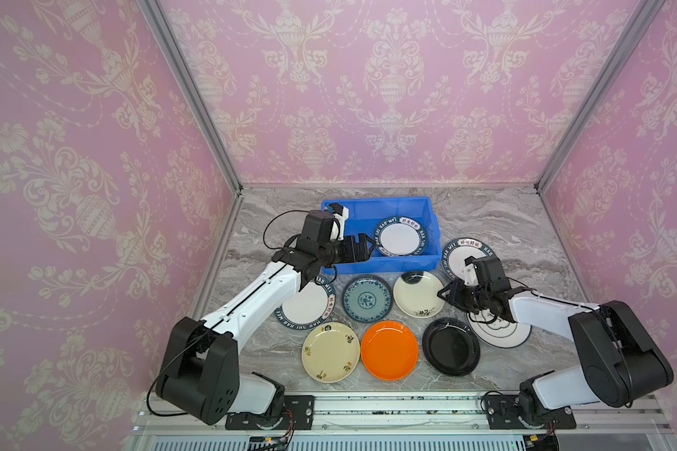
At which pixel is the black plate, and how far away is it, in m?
(451, 345), 1.049 m
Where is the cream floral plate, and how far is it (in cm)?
(329, 351), 84.0 cm
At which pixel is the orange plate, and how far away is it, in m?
(389, 350), 0.830 m
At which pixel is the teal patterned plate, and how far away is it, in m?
(365, 299), 0.940 m
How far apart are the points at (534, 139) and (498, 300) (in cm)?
67.8
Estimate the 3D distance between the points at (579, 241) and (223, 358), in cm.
109.9
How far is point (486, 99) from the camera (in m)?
0.984
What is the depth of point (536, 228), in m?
1.112
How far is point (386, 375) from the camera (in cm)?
79.5
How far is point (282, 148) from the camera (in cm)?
114.1
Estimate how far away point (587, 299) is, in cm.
99.0
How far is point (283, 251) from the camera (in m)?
0.633
